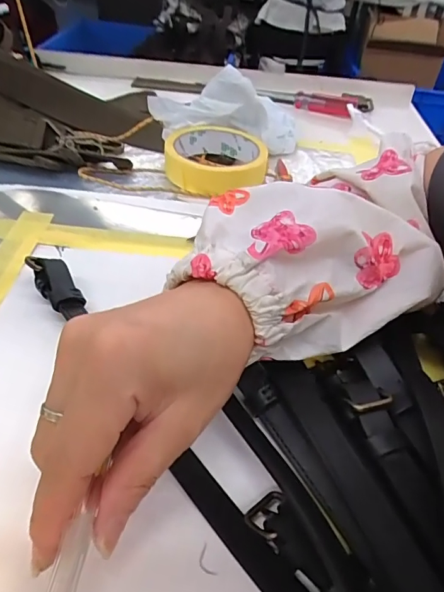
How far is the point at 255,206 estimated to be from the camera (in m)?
0.240

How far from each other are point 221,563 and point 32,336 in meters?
0.160

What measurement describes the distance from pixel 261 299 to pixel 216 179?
223mm

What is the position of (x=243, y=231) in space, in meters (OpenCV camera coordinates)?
(0.011, -0.032, 0.226)

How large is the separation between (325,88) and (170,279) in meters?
0.530

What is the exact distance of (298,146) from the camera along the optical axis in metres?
0.501

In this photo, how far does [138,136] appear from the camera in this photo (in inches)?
18.26

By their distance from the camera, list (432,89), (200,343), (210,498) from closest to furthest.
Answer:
(200,343) → (210,498) → (432,89)

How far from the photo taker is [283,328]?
0.200 meters

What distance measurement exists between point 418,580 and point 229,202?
18.9 centimetres

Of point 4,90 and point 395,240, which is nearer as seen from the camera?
point 395,240

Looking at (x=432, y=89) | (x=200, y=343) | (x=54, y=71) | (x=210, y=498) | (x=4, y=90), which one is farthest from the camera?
(x=432, y=89)

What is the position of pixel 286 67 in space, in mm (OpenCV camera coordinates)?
(321, -1135, 2236)

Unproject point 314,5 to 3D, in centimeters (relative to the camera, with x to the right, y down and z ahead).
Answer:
(44.6, -139.9, 217.5)

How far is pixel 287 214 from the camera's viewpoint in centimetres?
21.2

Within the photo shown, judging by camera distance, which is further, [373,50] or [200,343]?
[373,50]

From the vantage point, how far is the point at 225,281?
190 mm

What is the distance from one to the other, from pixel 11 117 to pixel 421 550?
1.481 ft

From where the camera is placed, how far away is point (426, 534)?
6.91 inches

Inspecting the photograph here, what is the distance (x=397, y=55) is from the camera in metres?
2.256

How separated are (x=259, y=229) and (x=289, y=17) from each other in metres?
2.375

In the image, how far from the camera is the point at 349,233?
22.2 centimetres

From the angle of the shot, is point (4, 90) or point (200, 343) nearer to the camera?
point (200, 343)
